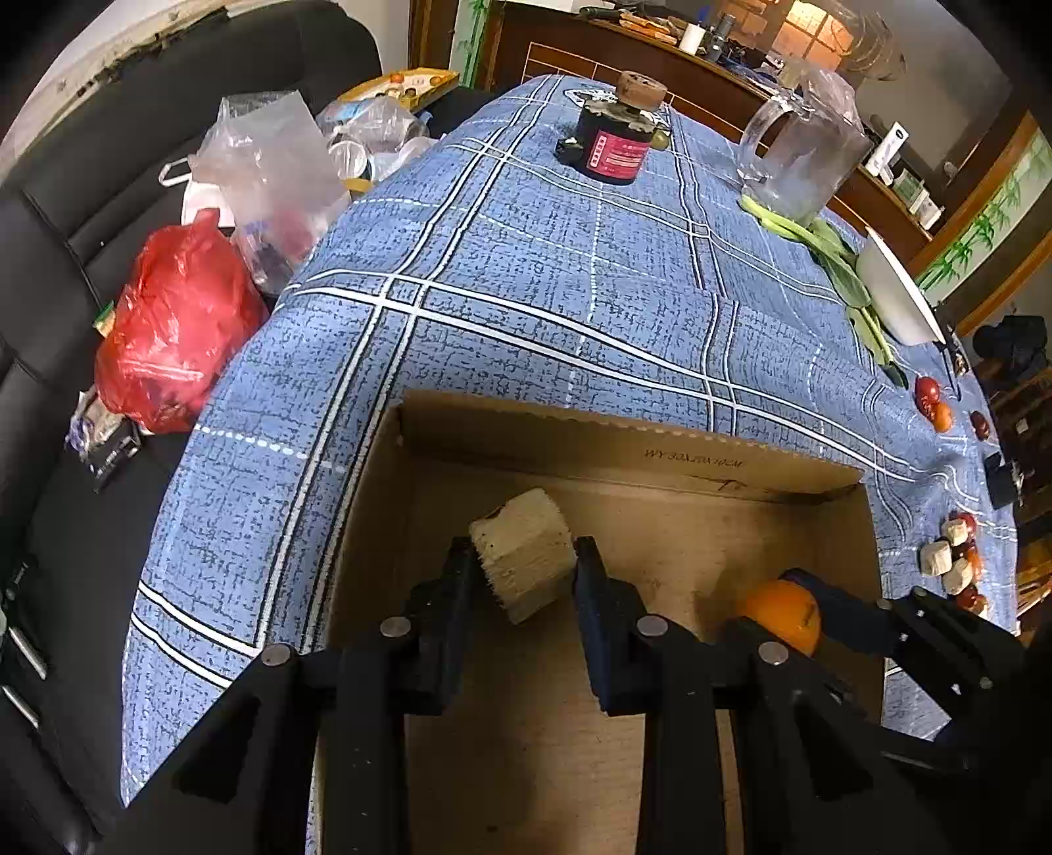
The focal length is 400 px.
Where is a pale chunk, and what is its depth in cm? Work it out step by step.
Position in the image: (523, 553)
Endpoints: (486, 579), (569, 527)
Size in the image = √((569 − 486)² + (579 − 527)²) = 98 px
Real size ≈ 2.7 cm
Distance = focal length × real size / size in the image = 400 × 2.7 / 98 = 11.0 cm
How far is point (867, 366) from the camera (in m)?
0.233
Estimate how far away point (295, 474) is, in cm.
12.3
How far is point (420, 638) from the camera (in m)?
0.076
